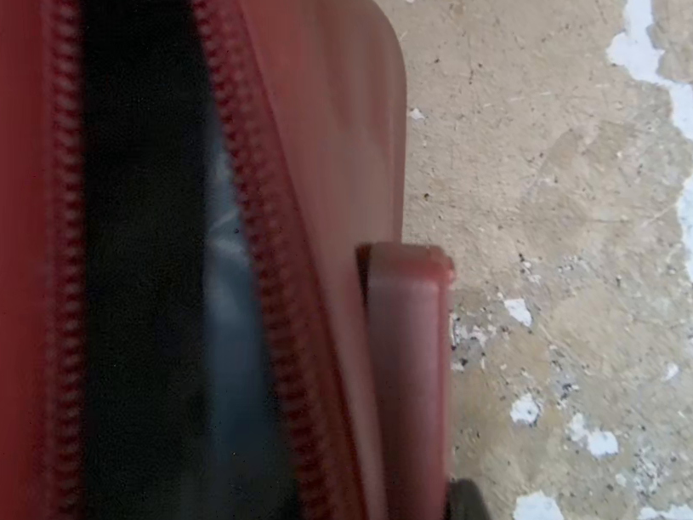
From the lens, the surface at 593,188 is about 15.6 cm away.
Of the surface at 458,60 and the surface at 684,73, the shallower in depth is the surface at 684,73.
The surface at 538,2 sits 16.0 cm from the camera.
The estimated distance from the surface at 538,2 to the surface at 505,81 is 2.4 cm.
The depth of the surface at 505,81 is 16.5 cm.
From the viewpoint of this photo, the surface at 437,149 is 17.6 cm away.
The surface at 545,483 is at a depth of 16.6 cm.
